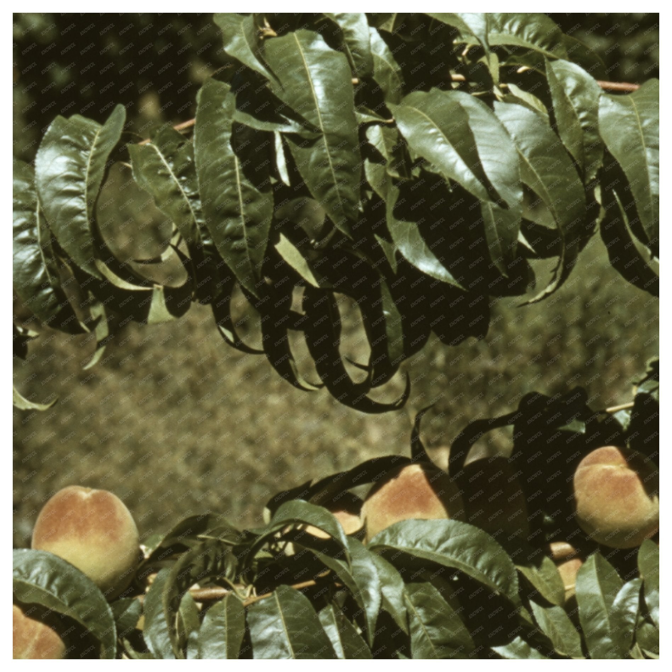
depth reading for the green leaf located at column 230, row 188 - 71.5 cm
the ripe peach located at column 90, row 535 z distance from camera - 84.7 cm
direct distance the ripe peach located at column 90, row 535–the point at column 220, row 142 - 29.8 cm
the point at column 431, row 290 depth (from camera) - 80.9 cm
